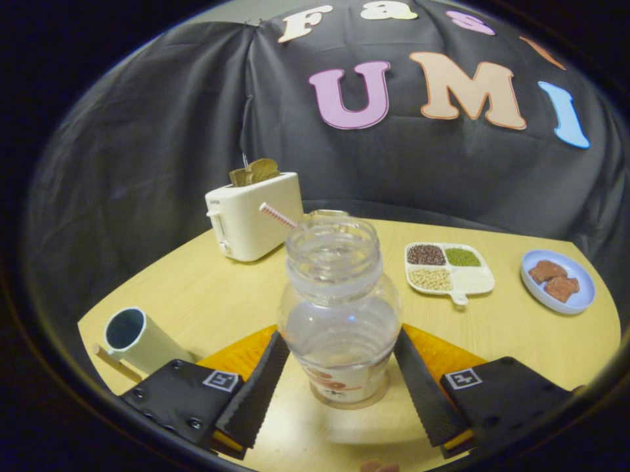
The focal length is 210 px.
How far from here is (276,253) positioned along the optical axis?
1.542 feet

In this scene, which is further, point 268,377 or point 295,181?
point 295,181

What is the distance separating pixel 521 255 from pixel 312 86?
926mm

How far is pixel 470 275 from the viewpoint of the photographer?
0.268 metres

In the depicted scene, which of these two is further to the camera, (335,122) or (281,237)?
(335,122)

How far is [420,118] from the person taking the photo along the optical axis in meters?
0.503

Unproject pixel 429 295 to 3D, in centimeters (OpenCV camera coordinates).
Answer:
(16.2, 9.8, 26.7)

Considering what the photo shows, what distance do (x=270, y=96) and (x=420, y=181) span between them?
2.674 ft

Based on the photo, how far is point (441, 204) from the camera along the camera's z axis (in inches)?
23.43

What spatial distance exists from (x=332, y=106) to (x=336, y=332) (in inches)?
32.43

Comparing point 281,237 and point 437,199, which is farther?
point 437,199

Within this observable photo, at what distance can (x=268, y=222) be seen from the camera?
18.60 inches

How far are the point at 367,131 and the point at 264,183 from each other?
1.417 ft

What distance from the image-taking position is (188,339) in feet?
0.854

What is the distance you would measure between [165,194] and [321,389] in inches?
35.68

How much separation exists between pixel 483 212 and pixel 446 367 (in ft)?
2.141

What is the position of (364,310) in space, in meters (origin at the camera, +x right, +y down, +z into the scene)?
(0.022, 0.039, 0.090)

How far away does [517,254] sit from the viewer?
295 millimetres

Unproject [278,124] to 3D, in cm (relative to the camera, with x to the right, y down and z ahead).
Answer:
(-18.3, -57.5, 84.9)

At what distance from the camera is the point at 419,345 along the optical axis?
3.82 inches

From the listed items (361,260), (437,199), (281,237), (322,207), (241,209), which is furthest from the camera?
(322,207)

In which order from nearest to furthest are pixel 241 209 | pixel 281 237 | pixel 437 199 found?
pixel 241 209 < pixel 281 237 < pixel 437 199

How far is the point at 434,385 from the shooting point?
57mm
